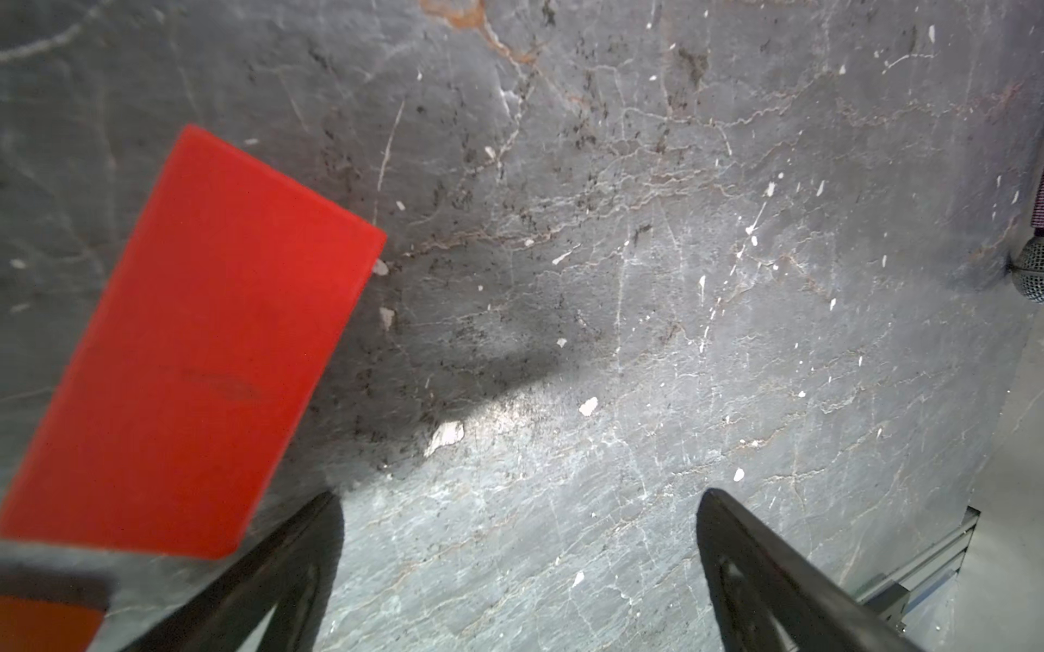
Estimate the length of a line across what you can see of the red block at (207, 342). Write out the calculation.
True span ≈ 5.9 cm
Edge pixels: (109, 547), (287, 177)
Span in the image = sqrt((287 - 109)^2 + (547 - 177)^2) = 411 px
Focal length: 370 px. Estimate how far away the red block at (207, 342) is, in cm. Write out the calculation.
Distance = focal length * true span / span in the image = 370 * 5.9 / 411 = 5.3 cm
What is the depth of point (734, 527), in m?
0.081
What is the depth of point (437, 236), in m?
0.096
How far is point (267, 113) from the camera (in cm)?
7.6
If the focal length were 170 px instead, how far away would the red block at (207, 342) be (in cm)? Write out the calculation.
Distance = focal length * true span / span in the image = 170 * 5.9 / 411 = 2.4 cm
